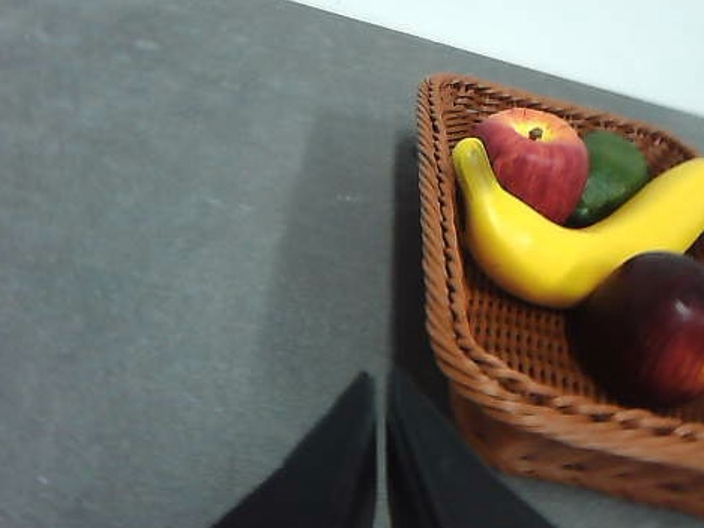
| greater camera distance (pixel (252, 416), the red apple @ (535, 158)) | the red apple @ (535, 158) |
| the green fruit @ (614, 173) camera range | 38.9 centimeters |
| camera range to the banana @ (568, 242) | 32.0 centimeters |
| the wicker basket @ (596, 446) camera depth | 21.5 centimeters |
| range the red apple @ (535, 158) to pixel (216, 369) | 18.5 centimeters |
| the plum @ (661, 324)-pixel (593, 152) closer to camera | the plum @ (661, 324) |
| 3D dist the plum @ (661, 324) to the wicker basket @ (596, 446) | 8.5 centimeters |
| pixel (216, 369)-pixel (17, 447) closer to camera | pixel (17, 447) |
